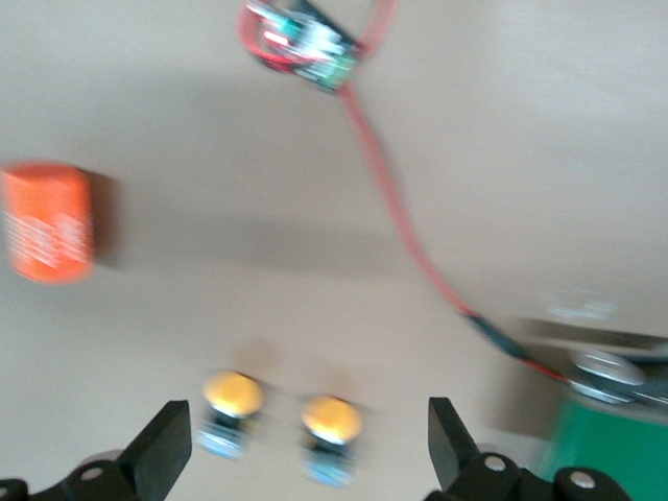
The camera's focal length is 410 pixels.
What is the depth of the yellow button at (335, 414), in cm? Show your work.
Actual size: about 3.5 cm
Opposite edges: (323, 438), (342, 401)
Apparent size = sqrt((342 - 323)^2 + (438 - 401)^2) = 42 px
Distance from the camera = focal length * actual size / apparent size = 410 * 3.5 / 42 = 34.2 cm
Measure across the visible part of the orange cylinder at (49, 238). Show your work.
Actual size: about 9.2 cm
Opposite edges: (44, 161), (52, 283)
Apparent size = sqrt((52 - 44)^2 + (283 - 161)^2) = 122 px
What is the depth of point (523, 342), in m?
0.312
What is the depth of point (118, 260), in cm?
33.9
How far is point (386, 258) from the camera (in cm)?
30.1
